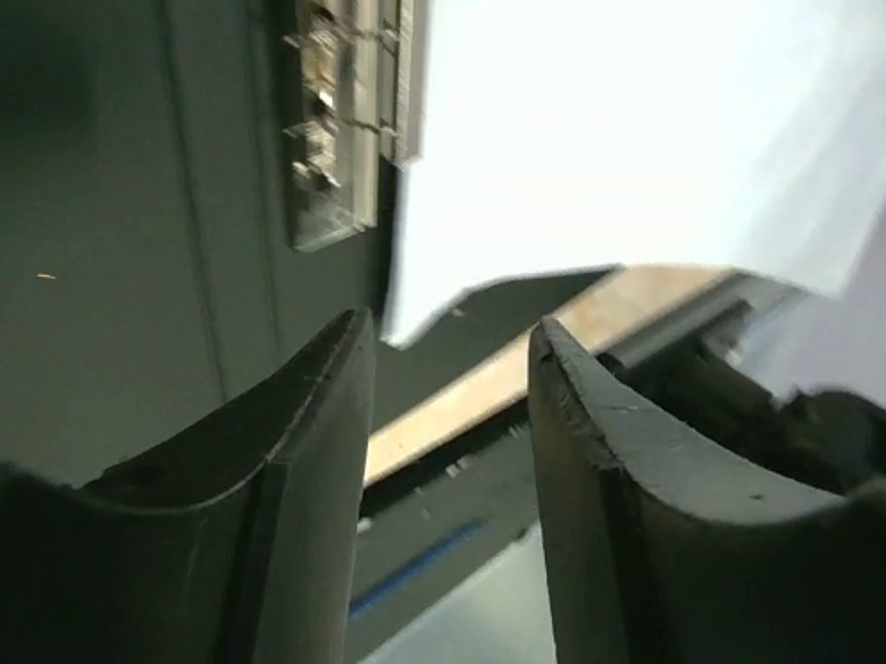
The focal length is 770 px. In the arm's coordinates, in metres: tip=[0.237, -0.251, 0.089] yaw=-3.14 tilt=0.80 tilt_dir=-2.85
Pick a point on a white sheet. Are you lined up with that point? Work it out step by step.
White sheet: pixel (692, 58)
Going straight down, the gripper lands at: (227, 176)
Error right in the image ≈ 0.177 m
Error up in the image ≈ -0.014 m (measured parallel to the ground, though from here the point appears above the landing spot)
Image right, in the arm's axes = (cos(yaw), sin(yaw)) = (cos(-3.14), sin(-3.14)) = (-1.000, -0.002)
Image up, in the arm's axes = (-sin(yaw), cos(yaw)) = (0.002, -1.000)
Move = error right × image right + error up × image up = 0.177 × (-1.000, -0.002) + (-0.014) × (0.002, -1.000) = (-0.177, 0.014) m
New position = tip + move = (0.237, -0.251) + (-0.177, 0.014) = (0.060, -0.237) m
Length of the move = √((-0.177)² + 0.014²) = 0.178 m
Lined up (within 0.02 m)? 0.178 ≥ 0.02, so no
